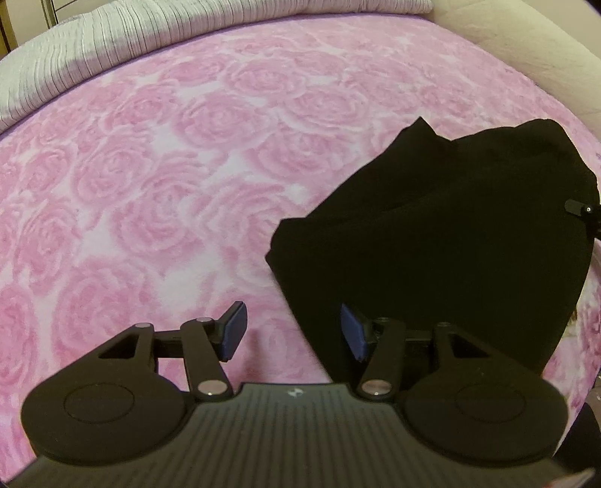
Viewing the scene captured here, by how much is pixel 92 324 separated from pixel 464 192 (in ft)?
1.164

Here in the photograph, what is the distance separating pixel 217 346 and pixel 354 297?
0.116 meters

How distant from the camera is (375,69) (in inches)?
17.75

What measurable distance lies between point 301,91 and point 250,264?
0.977 ft

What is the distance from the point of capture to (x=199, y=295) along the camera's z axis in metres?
0.206

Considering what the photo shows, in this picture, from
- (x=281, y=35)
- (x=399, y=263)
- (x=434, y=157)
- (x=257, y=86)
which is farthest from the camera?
(x=281, y=35)

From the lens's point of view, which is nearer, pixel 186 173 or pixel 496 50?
pixel 186 173

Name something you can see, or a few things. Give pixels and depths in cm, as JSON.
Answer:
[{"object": "pink rose-patterned blanket", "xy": [150, 187], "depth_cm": 27.1}, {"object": "black garment", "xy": [450, 233], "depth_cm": 20.5}, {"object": "pale ribbed quilt", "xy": [112, 33], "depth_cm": 42.1}]

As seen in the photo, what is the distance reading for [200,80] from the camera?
1.329ft

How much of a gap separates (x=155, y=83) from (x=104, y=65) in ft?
0.835

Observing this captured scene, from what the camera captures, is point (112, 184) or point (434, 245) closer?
point (434, 245)

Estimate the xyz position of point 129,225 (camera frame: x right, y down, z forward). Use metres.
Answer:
(-0.163, -0.012, 0.243)

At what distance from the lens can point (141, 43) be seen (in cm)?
47.3

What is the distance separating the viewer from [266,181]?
27.6 cm

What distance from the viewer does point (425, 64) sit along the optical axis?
50.6 centimetres

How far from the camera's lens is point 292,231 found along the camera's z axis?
218 mm

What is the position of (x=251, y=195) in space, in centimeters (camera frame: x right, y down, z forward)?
(-4.1, -4.2, 26.5)

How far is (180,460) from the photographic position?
36mm
